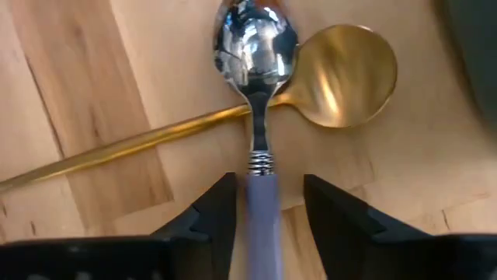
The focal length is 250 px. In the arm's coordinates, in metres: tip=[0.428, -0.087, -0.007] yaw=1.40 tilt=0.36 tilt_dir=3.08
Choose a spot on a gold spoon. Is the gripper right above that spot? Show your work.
Gold spoon: pixel (341, 73)
Spot straight below the gripper: (278, 182)
Error right in the picture ≈ 0.022 m
Error up in the picture ≈ 0.042 m
Picture right, in the arm's axes = (cos(yaw), sin(yaw)) = (cos(1.40), sin(1.40)) = (0.170, 0.985)
Picture up, in the arm's axes = (-sin(yaw), cos(yaw)) = (-0.985, 0.170)
Move = error right × picture right + error up × picture up = 0.022 × (0.170, 0.985) + 0.042 × (-0.985, 0.170) = (-0.038, 0.029) m
New position = tip + move = (0.428, -0.087) + (-0.038, 0.029) = (0.390, -0.058) m
Distance to move = √((-0.038)² + 0.029²) = 0.048 m
Lined up (within 0.02 m)? 0.048 ≥ 0.02, so no
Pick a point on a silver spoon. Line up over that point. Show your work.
Silver spoon: pixel (255, 43)
Spot straight below the gripper: (278, 182)
Error right in the picture ≈ -0.009 m
Error up in the picture ≈ 0.052 m
Picture right, in the arm's axes = (cos(yaw), sin(yaw)) = (cos(1.40), sin(1.40)) = (0.170, 0.985)
Picture up, in the arm's axes = (-sin(yaw), cos(yaw)) = (-0.985, 0.170)
Move = error right × picture right + error up × picture up = -0.009 × (0.170, 0.985) + 0.052 × (-0.985, 0.170) = (-0.053, 0.000) m
New position = tip + move = (0.428, -0.087) + (-0.053, 0.000) = (0.375, -0.087) m
Distance to move = √((-0.053)² + 0.000²) = 0.053 m
Lined up already (within 0.02 m)? 0.053 ≥ 0.02, so no
